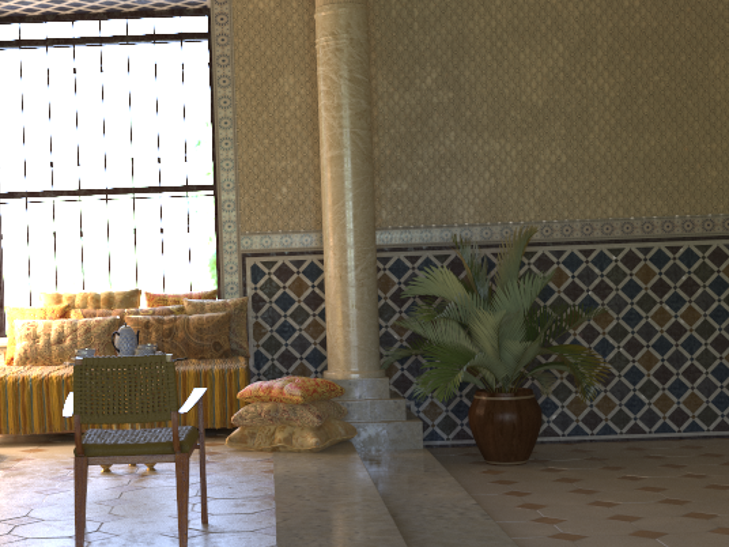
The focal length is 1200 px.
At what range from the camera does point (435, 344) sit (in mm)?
13135

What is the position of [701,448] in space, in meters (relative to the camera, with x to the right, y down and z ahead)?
(3.63, 1.90, 13.46)

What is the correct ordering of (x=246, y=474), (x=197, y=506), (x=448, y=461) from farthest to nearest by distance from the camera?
1. (x=448, y=461)
2. (x=246, y=474)
3. (x=197, y=506)

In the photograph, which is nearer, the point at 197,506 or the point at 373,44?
the point at 197,506

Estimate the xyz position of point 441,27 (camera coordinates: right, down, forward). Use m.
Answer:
(0.86, -2.79, 13.95)

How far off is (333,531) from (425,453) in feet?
15.0

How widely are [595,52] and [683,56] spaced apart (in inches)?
39.4

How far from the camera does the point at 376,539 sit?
7.52 meters

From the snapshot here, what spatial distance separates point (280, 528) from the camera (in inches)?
310

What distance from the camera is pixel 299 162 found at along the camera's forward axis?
13805 millimetres

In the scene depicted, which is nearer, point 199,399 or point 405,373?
point 199,399

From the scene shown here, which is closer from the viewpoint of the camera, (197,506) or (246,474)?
(197,506)

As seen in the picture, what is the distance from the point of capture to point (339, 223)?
42.5 ft

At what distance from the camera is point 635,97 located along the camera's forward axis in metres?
14.1

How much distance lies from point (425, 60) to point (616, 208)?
2760 millimetres

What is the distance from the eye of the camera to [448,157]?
45.8 ft

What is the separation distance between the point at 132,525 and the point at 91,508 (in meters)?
0.79

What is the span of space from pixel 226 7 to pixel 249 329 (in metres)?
3.69

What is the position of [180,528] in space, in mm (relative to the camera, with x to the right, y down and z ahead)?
(-1135, 1576, 7325)

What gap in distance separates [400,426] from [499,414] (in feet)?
3.38

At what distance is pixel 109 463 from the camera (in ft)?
24.5

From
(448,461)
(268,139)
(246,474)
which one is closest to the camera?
(246,474)

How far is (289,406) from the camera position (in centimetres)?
1142
